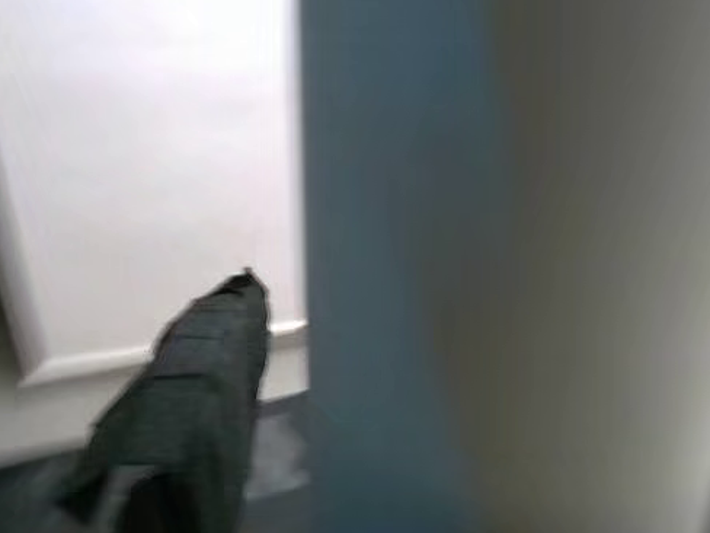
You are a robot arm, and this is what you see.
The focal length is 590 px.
depth reading for the spot at 159,497 (mm): 61
camera range to the spot at 165,501 (mm): 61
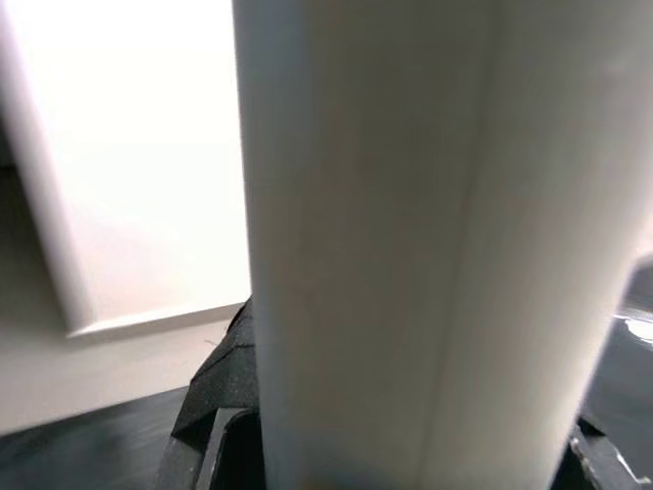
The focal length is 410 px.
depth reading for the spot at 383,287 (mm): 48
camera range to the spot at 601,189 (mm): 47
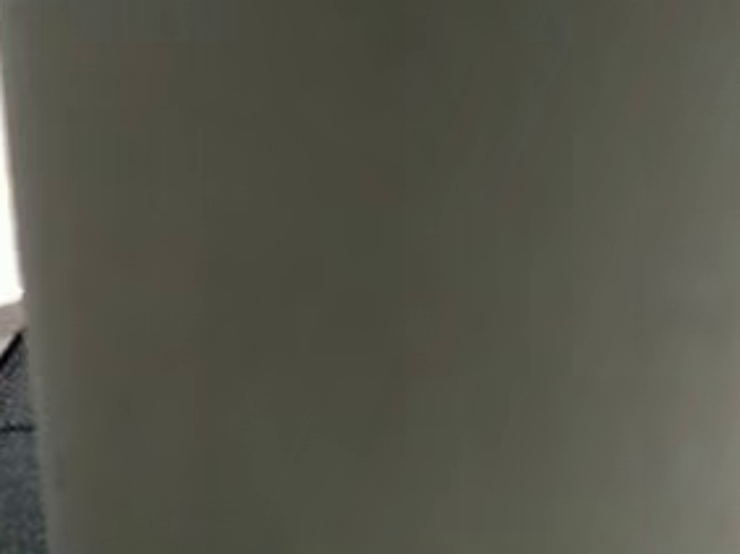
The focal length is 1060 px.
depth reading for the spot at 401,390 (mm): 51
camera range to the spot at 262,103 (mm): 46
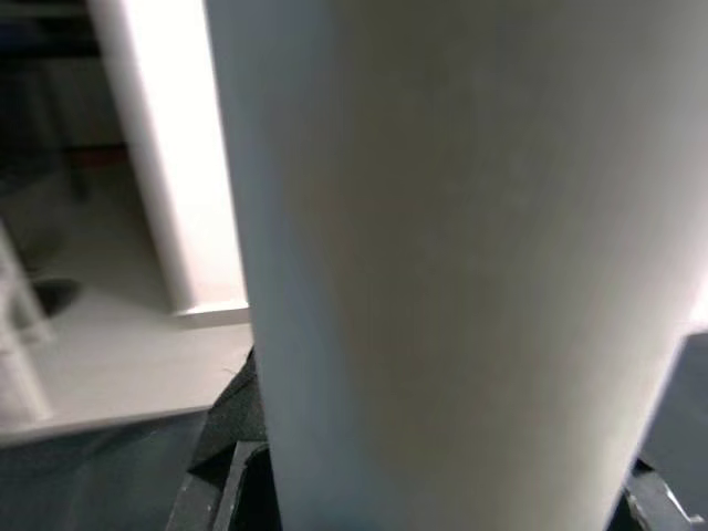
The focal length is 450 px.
depth reading for the spot at 329,352 (mm): 52
camera range to the spot at 568,169 (mm): 41
